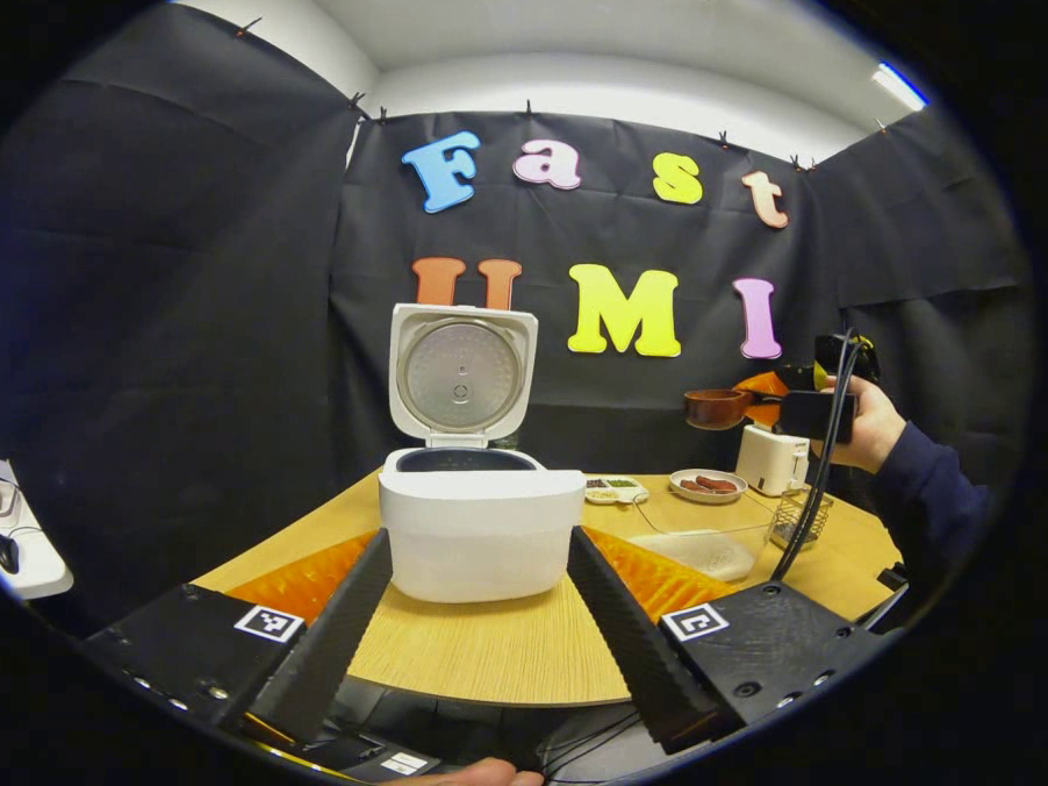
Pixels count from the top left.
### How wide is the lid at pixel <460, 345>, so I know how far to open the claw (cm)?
Something like 22.1 cm.

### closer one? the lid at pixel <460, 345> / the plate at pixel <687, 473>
That would be the lid.

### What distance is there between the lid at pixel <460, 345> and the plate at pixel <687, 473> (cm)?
The distance is about 66.6 cm.

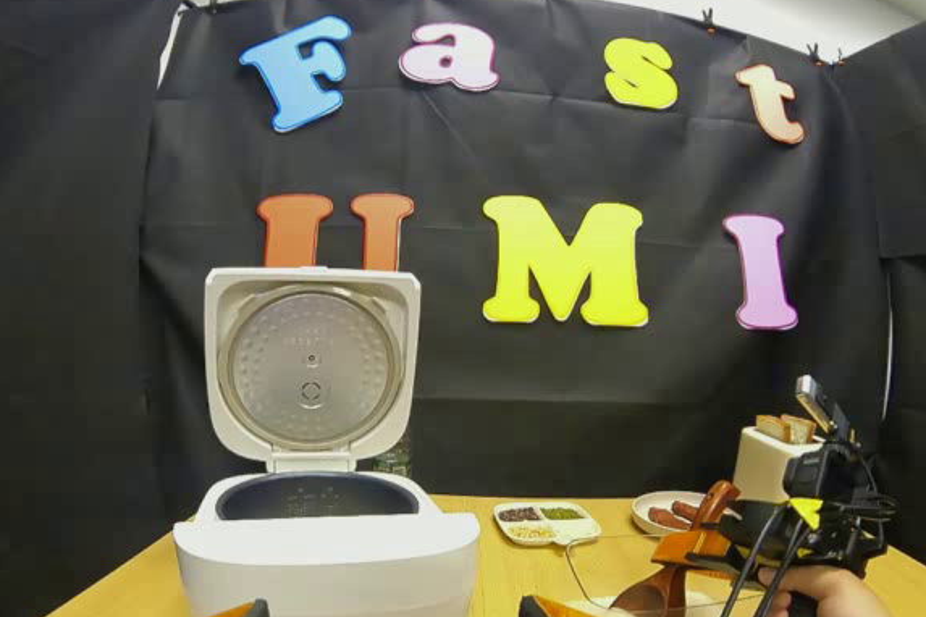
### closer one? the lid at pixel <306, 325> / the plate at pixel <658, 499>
That would be the lid.

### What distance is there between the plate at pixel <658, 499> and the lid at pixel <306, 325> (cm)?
The distance is about 66.6 cm.

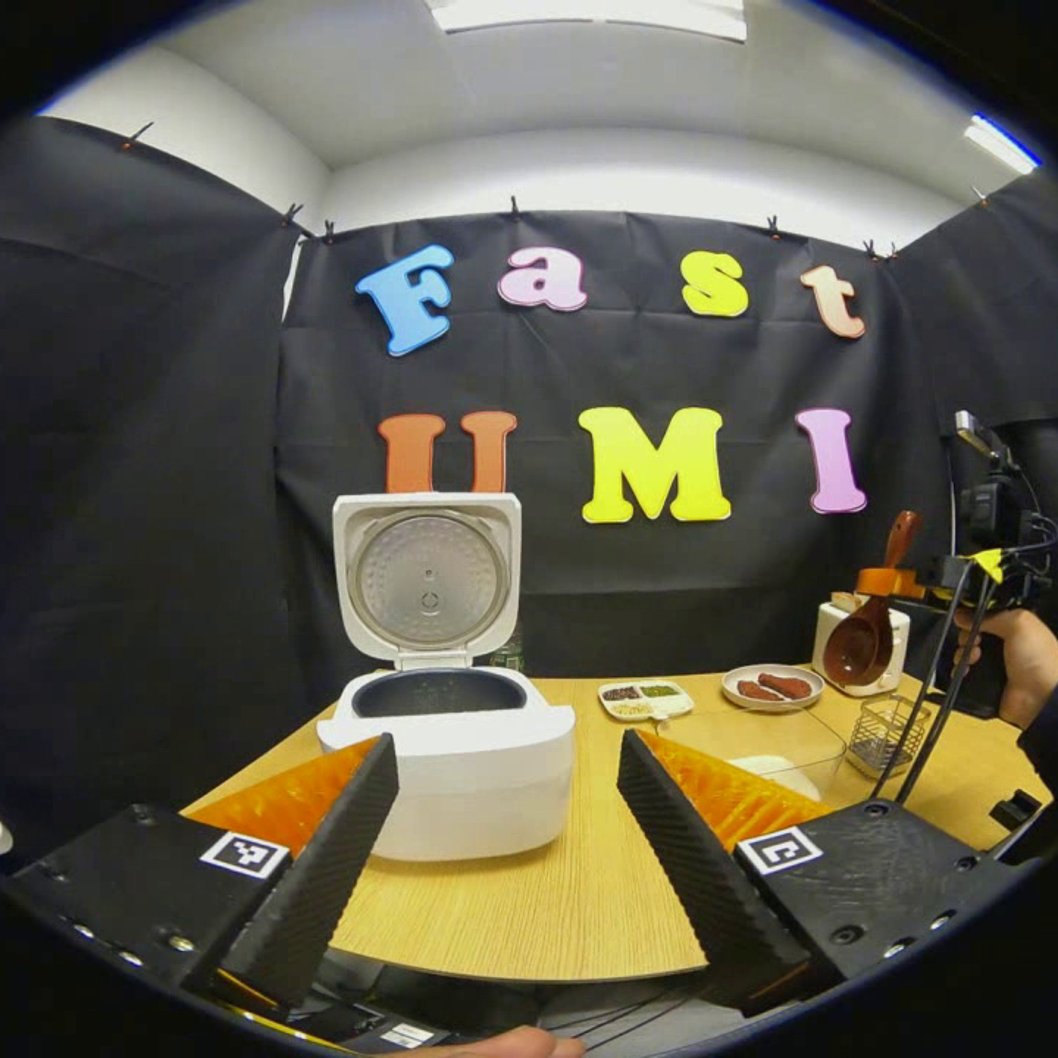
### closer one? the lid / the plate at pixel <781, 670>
That would be the lid.

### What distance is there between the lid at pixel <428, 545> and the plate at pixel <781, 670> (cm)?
The distance is about 70.7 cm.

